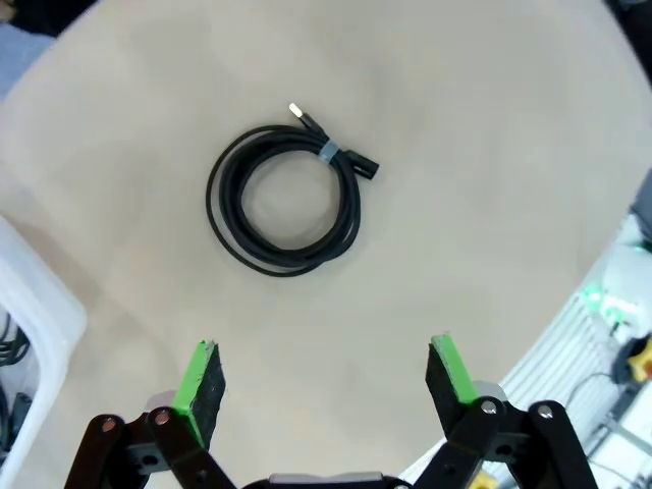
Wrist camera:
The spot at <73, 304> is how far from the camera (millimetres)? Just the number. 283
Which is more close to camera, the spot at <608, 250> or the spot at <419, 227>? spot at <419, 227>
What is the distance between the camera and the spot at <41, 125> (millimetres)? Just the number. 260
